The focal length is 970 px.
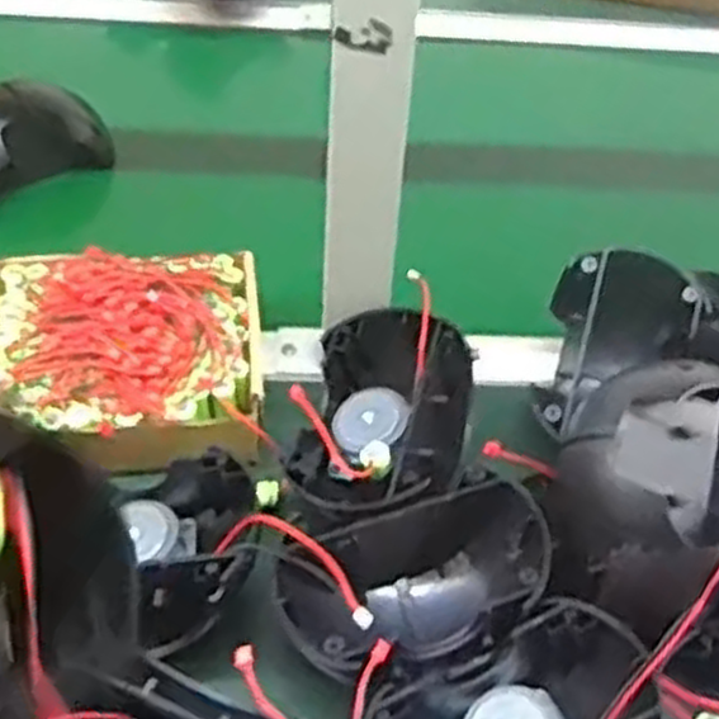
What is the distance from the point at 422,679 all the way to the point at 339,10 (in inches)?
12.43

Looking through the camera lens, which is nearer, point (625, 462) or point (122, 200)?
point (625, 462)

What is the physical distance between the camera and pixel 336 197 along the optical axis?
0.534 meters

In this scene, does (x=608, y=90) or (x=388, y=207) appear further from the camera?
(x=608, y=90)

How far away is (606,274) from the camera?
60.0 centimetres

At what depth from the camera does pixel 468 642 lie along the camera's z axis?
1.561 feet

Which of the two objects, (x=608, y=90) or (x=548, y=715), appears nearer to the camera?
(x=548, y=715)

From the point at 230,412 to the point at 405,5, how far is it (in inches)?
9.89

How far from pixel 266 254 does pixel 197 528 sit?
402 mm

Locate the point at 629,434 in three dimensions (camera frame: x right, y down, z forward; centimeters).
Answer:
(13.8, 3.7, 49.6)

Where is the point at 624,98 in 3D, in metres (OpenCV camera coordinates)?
(0.337, -0.334, 1.196)

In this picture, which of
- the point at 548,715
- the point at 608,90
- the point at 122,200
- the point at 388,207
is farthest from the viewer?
the point at 608,90

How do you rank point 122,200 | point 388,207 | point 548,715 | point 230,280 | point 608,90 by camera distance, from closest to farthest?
point 548,715
point 388,207
point 230,280
point 122,200
point 608,90

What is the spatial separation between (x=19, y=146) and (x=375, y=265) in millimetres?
325

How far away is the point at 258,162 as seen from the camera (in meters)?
0.850

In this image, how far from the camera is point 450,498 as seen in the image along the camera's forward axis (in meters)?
0.513

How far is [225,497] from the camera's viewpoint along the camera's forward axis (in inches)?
21.28

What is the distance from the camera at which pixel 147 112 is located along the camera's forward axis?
1.015 metres

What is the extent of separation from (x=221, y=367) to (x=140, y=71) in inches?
21.39

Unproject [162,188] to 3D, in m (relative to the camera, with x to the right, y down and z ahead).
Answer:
(-0.168, -0.149, 0.834)

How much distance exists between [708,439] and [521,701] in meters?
0.164

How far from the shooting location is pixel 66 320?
1.923 feet

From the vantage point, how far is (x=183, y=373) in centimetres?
56.6
